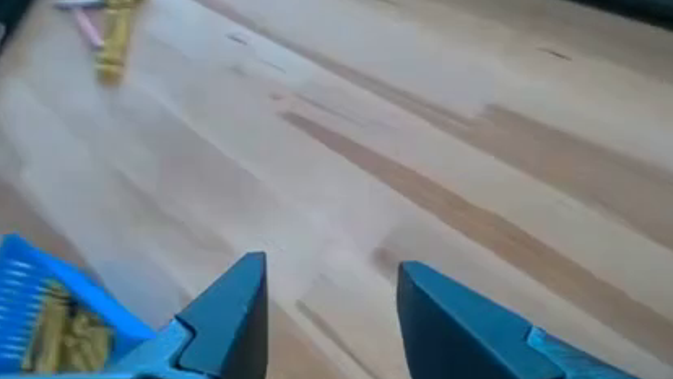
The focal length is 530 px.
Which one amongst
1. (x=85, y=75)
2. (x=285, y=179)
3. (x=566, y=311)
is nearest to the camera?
(x=566, y=311)

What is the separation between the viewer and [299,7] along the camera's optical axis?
389 mm

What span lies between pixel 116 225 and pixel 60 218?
0.070 metres

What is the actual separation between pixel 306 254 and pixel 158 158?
0.523ft

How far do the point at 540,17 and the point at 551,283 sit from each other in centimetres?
15.1

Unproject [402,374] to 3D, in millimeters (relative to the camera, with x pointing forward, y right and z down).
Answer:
(278, 34, 97)

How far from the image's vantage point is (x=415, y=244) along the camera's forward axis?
29.7cm

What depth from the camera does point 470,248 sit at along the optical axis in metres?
0.284

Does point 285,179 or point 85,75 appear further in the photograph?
point 85,75

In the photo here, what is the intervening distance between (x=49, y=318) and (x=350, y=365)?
23.7cm

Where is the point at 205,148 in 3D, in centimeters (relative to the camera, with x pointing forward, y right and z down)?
(38.6, -9.8, -3.0)

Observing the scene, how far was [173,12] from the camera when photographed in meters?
0.453

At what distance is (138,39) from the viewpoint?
462 mm

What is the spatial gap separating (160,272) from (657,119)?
1.027 ft

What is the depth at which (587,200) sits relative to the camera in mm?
268

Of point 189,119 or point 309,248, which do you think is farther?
point 189,119

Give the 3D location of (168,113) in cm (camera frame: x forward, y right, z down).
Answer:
(41.6, -13.6, -6.2)

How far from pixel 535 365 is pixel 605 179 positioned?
0.750 ft

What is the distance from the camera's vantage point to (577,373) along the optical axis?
6.6cm

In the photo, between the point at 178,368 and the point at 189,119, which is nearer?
the point at 178,368

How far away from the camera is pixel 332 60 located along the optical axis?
362mm

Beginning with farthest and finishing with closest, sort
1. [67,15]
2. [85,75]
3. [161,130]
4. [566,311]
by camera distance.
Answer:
[67,15]
[85,75]
[161,130]
[566,311]

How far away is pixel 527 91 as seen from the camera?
0.977ft
